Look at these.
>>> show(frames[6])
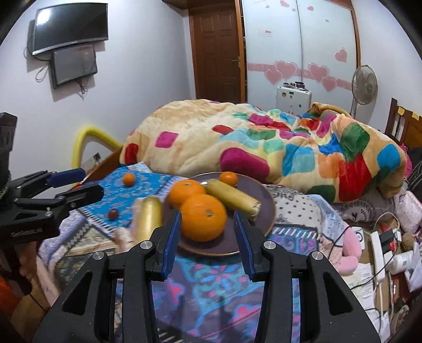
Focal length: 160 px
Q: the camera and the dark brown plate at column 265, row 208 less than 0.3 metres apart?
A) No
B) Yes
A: B
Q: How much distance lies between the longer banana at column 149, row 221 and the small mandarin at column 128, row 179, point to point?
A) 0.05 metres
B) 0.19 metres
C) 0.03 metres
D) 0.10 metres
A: B
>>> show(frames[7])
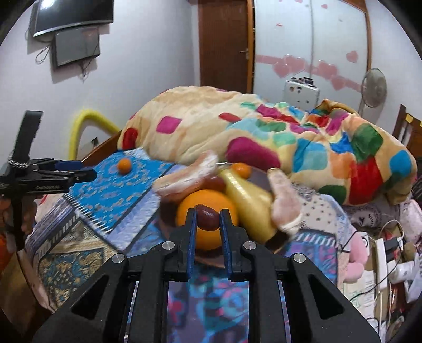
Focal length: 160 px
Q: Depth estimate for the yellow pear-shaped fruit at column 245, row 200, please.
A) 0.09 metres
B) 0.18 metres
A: B
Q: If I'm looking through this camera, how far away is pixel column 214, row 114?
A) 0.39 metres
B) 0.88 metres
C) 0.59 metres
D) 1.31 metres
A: C
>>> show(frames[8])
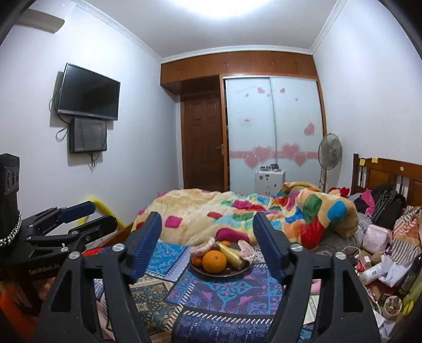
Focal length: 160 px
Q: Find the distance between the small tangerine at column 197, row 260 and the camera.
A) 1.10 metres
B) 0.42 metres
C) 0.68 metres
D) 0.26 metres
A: B
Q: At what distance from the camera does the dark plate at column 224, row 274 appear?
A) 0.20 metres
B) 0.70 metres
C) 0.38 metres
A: C
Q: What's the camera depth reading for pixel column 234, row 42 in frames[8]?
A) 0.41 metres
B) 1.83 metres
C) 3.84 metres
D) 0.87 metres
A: B
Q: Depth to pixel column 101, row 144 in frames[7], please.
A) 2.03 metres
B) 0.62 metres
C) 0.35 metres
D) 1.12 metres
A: B
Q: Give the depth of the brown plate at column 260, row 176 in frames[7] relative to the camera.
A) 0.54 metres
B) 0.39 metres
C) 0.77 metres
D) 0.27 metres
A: D
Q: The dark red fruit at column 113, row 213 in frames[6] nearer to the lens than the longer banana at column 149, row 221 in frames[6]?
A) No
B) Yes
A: A
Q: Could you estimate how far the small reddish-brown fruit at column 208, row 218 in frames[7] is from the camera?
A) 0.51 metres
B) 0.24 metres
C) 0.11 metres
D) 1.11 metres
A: C
